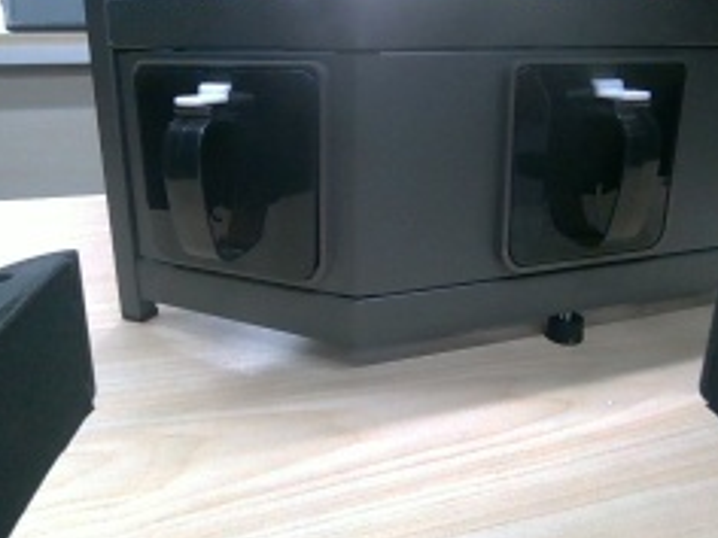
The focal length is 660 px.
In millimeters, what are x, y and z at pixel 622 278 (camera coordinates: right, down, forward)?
(115, 4, 294)

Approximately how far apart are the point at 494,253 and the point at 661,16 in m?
0.114

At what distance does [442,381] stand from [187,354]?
0.102 metres

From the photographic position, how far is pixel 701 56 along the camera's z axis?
271 millimetres

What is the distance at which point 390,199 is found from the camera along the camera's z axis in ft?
0.773

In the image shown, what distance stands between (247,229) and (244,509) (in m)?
0.100

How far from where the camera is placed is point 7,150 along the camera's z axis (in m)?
1.488

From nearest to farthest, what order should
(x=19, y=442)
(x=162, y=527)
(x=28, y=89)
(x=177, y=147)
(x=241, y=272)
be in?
(x=19, y=442) → (x=162, y=527) → (x=177, y=147) → (x=241, y=272) → (x=28, y=89)

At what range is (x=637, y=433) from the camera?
222mm

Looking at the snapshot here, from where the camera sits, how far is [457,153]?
0.242 metres

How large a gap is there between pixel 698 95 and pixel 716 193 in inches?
1.85

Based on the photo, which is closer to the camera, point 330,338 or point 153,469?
point 153,469

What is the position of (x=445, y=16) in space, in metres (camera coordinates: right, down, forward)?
(0.029, -0.086, 0.221)

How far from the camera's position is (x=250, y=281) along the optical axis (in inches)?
10.38

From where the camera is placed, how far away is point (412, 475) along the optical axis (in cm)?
19.7

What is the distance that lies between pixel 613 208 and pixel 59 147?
1532 millimetres

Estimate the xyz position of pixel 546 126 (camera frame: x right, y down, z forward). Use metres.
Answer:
(0.071, -0.055, 0.252)

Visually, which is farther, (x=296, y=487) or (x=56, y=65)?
(x=56, y=65)

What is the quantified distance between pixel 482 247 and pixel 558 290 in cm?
4.5

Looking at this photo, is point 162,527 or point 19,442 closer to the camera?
point 19,442

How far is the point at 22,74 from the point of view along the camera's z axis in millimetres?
1445

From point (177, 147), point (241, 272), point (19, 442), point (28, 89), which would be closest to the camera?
point (19, 442)

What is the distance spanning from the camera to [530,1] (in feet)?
0.763
